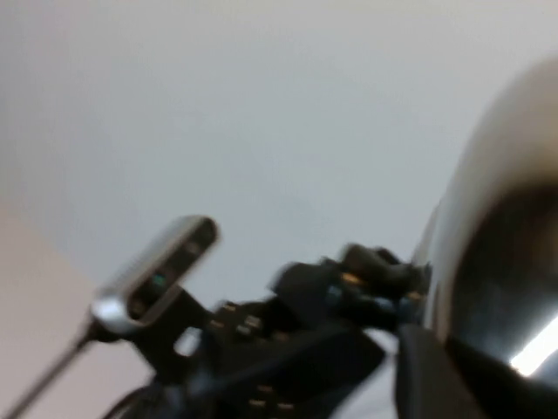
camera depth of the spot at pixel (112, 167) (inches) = 46.0
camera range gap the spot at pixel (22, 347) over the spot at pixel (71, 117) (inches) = 10.7
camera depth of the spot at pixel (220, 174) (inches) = 38.8
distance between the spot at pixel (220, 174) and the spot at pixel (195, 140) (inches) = 3.0
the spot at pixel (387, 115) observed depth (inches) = 28.9
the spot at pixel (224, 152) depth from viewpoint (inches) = 37.4
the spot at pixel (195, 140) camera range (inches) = 38.5
